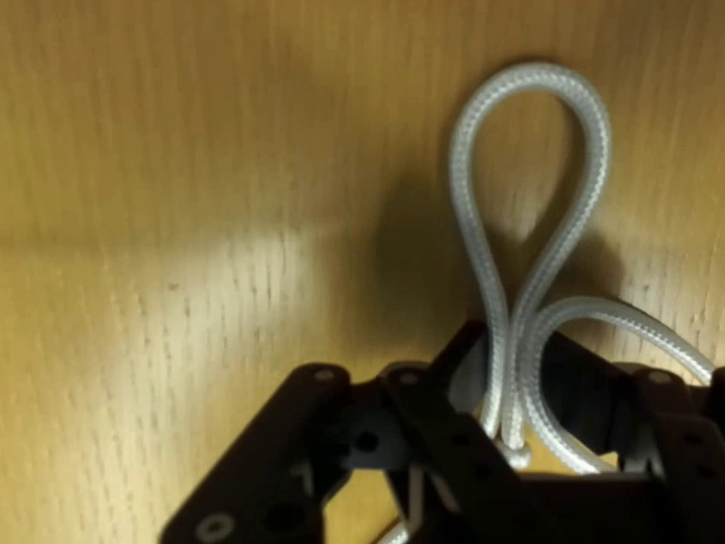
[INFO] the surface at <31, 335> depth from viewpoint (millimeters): 169
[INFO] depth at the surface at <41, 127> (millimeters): 150
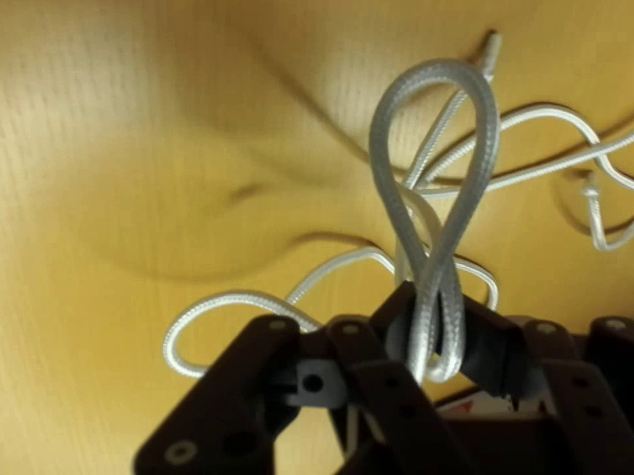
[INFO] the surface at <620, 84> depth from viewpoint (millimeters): 261
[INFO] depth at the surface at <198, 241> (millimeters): 246
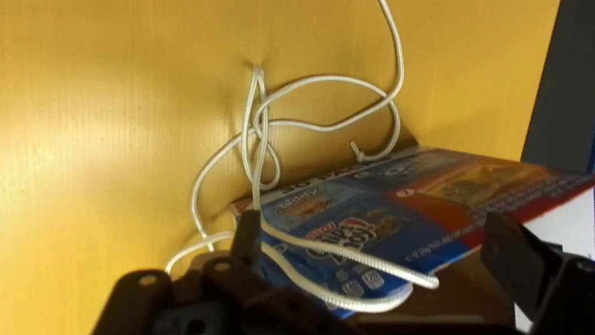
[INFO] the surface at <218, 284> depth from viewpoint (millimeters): 108
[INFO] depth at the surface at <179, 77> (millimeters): 410
